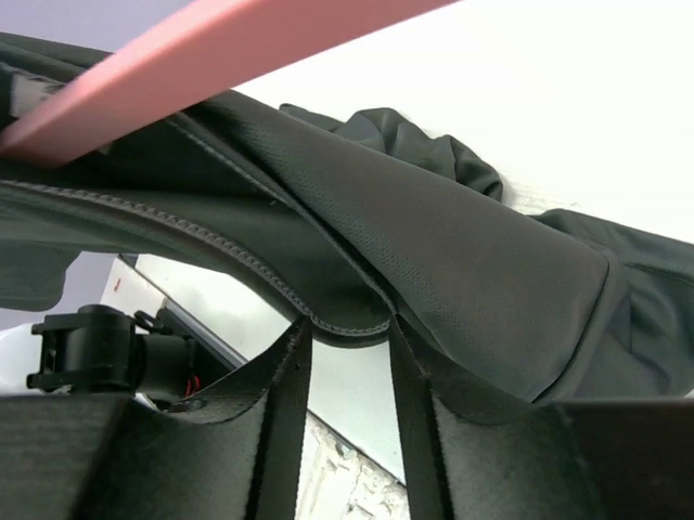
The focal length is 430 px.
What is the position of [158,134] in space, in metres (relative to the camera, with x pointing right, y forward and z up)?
(-0.054, 0.116, 0.036)

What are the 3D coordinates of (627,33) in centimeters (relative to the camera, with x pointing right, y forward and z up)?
(17.1, 26.5, 14.7)

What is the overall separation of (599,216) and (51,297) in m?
0.32

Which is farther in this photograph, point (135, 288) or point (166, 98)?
point (135, 288)

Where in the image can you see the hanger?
(195,49)

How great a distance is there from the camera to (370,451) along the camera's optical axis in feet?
1.06

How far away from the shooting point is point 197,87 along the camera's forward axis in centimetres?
8.7

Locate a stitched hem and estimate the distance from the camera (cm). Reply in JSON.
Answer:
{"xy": [347, 334], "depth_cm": 15.0}

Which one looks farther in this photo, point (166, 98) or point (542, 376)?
point (542, 376)

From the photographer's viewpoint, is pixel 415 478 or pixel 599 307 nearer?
pixel 415 478

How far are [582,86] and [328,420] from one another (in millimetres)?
311

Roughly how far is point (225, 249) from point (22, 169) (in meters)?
0.06

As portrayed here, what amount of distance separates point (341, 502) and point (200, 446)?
32.3cm

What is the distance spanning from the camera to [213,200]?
132 millimetres

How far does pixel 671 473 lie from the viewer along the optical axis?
3.1 centimetres

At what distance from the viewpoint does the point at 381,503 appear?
11.97 inches

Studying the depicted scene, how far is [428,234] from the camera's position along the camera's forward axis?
141mm

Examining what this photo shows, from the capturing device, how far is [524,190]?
288 mm

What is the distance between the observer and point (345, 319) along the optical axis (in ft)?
0.49
